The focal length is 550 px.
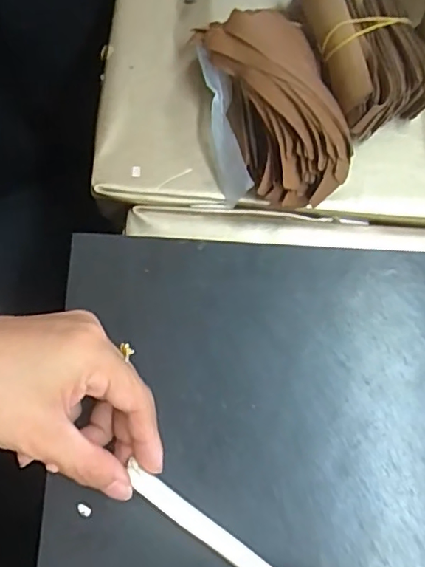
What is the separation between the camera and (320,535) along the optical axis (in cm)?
30.4

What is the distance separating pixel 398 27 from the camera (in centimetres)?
35.8

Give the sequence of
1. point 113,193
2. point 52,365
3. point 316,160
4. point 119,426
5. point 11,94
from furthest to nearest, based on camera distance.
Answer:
point 11,94, point 113,193, point 316,160, point 119,426, point 52,365

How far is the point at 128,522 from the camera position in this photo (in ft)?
0.99

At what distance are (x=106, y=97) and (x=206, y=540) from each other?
290mm

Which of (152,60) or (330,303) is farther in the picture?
(152,60)

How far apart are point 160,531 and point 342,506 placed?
99mm

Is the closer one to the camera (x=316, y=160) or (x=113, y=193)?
(x=316, y=160)

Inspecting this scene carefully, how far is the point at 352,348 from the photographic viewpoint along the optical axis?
0.33 metres

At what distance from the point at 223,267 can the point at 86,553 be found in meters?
0.17

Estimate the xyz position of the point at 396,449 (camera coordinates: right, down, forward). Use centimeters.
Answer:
(10.3, 9.2, 31.7)

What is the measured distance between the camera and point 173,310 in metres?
0.33

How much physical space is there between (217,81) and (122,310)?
0.545 feet

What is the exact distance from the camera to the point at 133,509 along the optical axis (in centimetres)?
30.3

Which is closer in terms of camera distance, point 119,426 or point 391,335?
point 119,426

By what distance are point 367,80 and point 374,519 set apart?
260 mm

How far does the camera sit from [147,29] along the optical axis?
403mm

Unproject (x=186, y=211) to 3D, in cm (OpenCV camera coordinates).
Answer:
(-1.8, -4.9, 37.0)

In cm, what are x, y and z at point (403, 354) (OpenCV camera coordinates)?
(11.3, 4.1, 33.1)

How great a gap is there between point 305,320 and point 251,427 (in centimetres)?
7.0

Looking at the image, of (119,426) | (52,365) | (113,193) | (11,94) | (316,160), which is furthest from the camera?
(11,94)

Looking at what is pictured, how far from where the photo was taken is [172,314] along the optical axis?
33.0 centimetres

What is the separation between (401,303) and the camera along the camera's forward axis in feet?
1.11
